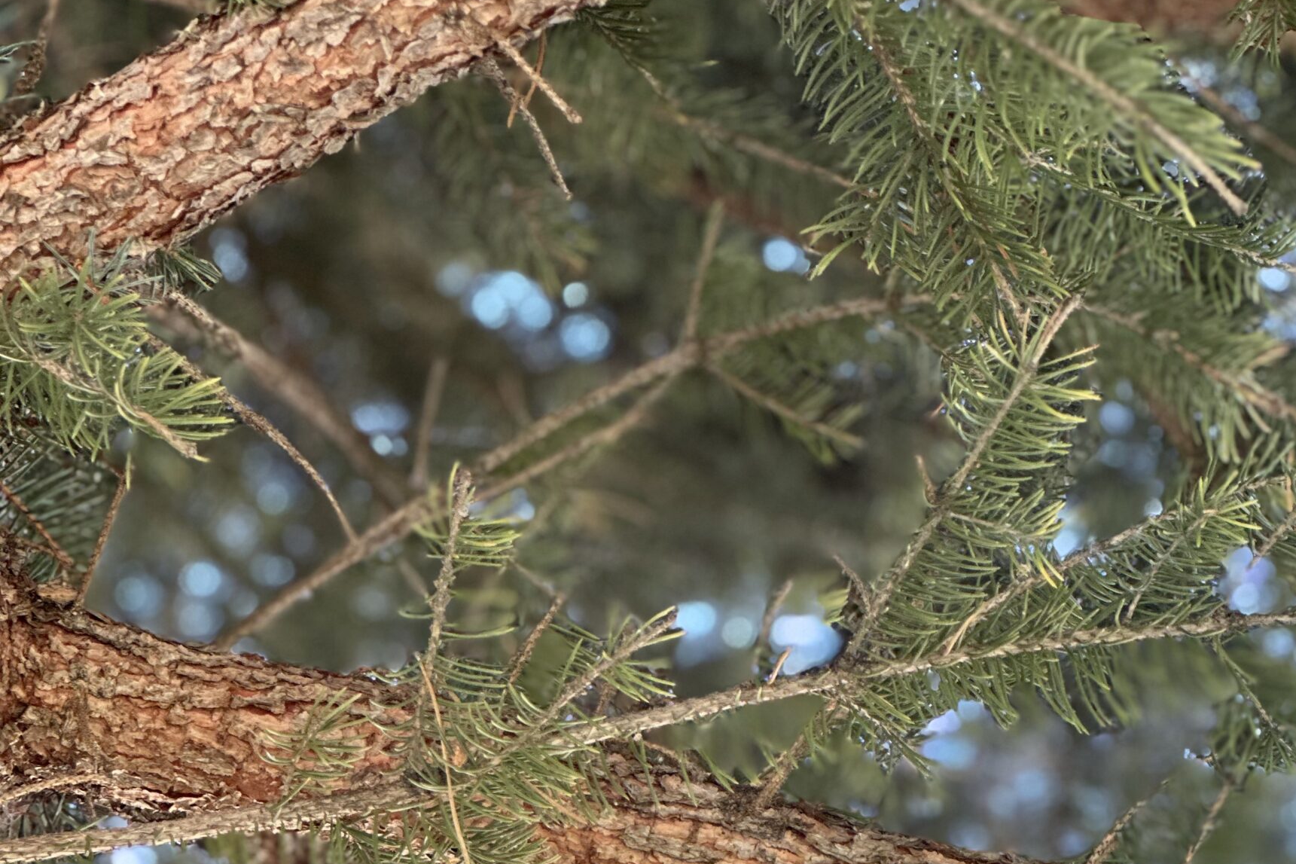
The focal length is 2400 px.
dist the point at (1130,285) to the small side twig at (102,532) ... 46 centimeters
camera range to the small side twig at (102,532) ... 95 centimeters
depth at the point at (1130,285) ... 107 centimeters
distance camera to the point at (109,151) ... 88 centimeters
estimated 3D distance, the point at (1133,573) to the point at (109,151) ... 41 centimeters
